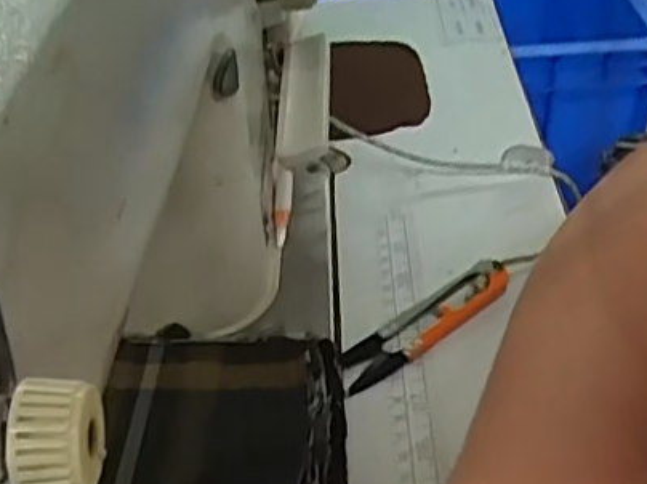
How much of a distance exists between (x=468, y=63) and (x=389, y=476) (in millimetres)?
326

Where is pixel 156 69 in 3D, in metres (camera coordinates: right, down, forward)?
(-0.069, -0.070, 0.374)

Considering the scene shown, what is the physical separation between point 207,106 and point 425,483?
0.548 ft

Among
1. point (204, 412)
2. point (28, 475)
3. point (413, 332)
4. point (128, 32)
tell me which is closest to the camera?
point (28, 475)

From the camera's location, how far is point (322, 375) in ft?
1.23

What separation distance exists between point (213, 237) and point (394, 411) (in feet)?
0.35

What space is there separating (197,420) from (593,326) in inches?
6.16

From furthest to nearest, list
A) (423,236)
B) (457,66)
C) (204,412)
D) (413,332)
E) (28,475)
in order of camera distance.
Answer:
(457,66), (423,236), (413,332), (204,412), (28,475)

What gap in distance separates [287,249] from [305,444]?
127 mm

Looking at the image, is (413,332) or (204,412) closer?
(204,412)

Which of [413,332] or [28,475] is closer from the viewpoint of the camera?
[28,475]

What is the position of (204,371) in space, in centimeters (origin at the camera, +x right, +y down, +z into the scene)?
(-5.0, 5.4, 38.1)

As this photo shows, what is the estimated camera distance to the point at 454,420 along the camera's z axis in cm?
37.4

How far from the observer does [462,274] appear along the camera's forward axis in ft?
1.40

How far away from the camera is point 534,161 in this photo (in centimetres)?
48.7

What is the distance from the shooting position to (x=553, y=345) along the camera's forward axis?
33.4cm

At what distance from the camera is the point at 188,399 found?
0.37m

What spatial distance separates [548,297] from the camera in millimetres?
350

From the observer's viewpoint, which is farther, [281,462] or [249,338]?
[249,338]

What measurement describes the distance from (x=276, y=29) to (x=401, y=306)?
0.497ft

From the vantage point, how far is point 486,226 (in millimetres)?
476

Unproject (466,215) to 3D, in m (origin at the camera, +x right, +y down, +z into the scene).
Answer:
(0.074, -0.014, 0.475)

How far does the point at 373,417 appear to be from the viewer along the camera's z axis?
1.226 feet
